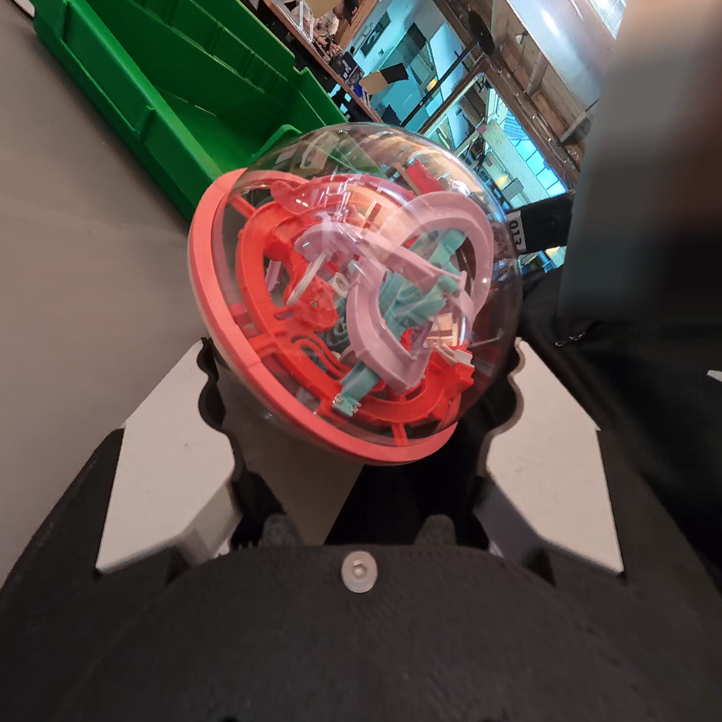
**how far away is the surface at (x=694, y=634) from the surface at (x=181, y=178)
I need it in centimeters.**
26.9 cm

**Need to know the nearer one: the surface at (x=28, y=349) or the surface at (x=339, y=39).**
The surface at (x=28, y=349)

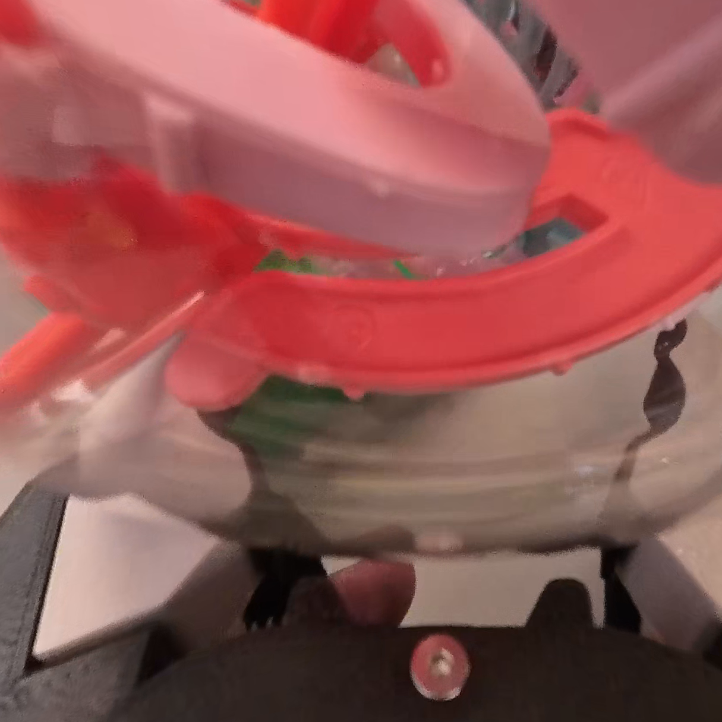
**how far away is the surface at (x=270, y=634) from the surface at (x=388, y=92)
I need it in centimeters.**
5.6 cm

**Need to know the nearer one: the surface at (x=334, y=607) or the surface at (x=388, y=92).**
The surface at (x=388, y=92)

